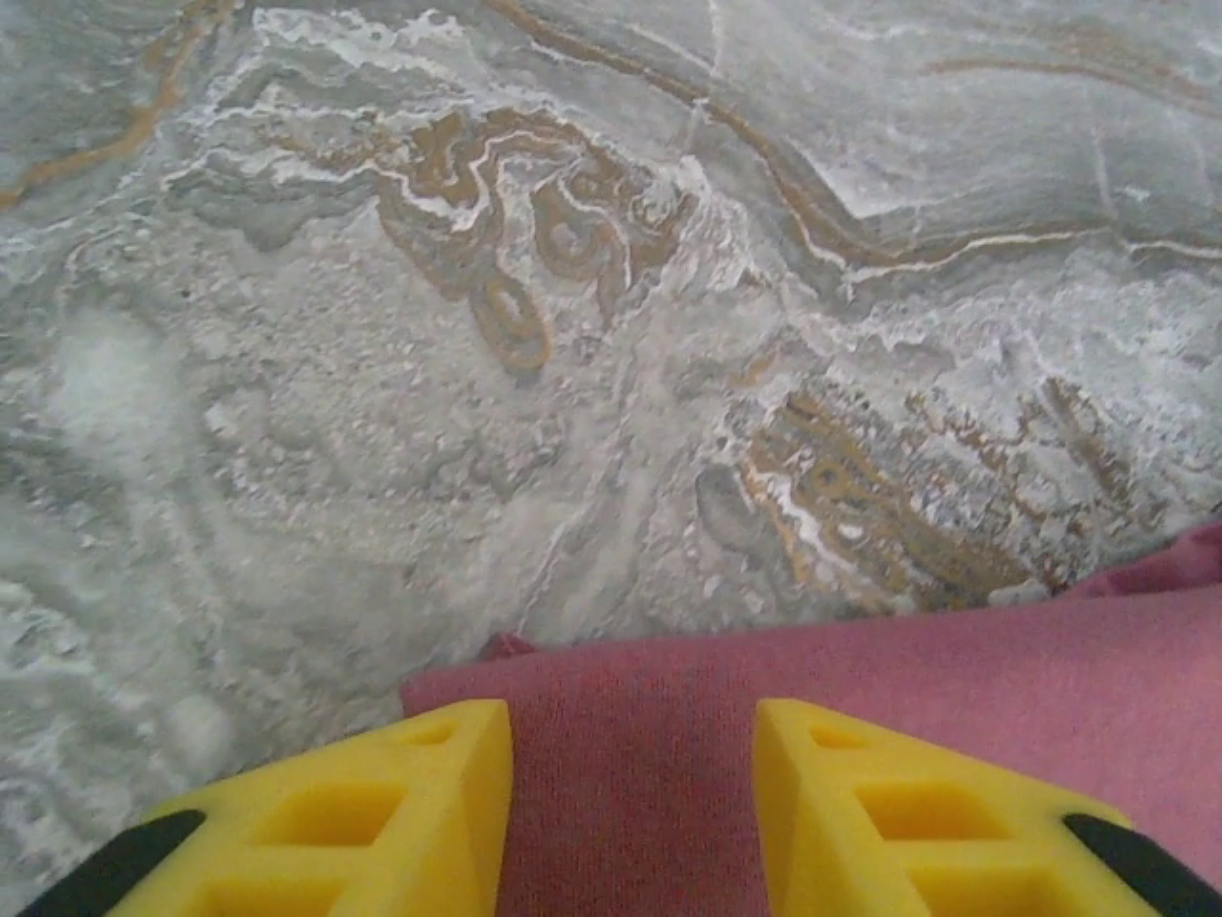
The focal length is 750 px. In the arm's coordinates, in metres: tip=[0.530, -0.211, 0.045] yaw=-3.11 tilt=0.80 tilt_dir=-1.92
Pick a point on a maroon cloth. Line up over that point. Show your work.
Maroon cloth: at (1083, 692)
Where the gripper would land: (597, 734)
Offset right in the picture ~ 0.083 m
Offset up in the picture ~ 0.004 m
Picture right, in the arm's axes = (cos(yaw), sin(yaw)) = (cos(-3.11), sin(-3.11)) = (-1.000, -0.032)
Picture up, in the arm's axes = (-sin(yaw), cos(yaw)) = (0.032, -1.000)
Move = offset right * picture right + offset up * picture up = 0.083 * (-1.000, -0.032) + 0.004 * (0.032, -1.000) = (-0.083, -0.007) m
Goal = tip + move = (0.530, -0.211) + (-0.083, -0.007) = (0.447, -0.218) m
Distance to move = sqrt((-0.083)**2 + (-0.007)**2) = 0.083 m
Lined up before the move (within 0.02 m)? 0.083 >= 0.02, so no
